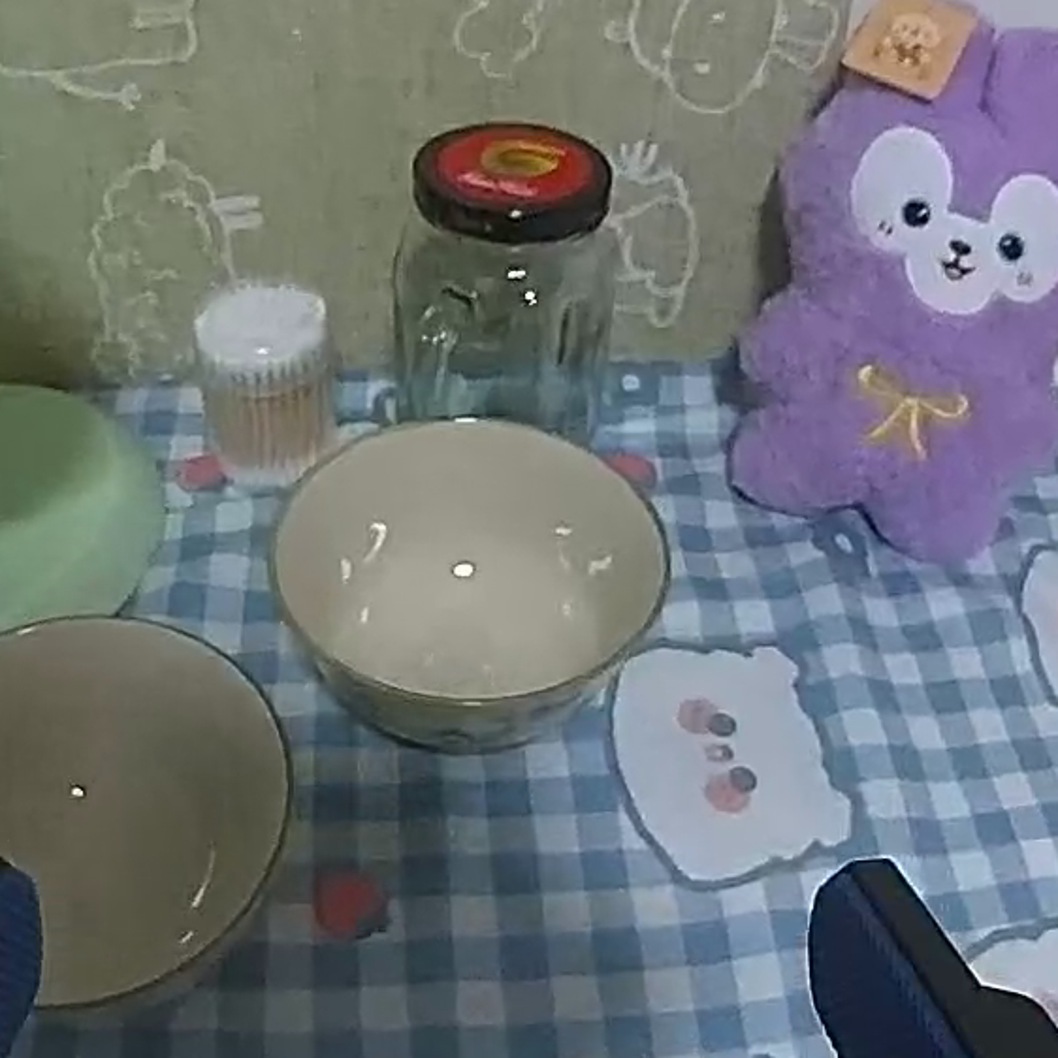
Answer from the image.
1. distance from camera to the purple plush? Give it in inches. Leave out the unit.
15.2
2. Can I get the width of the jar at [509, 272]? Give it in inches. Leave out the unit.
3.2
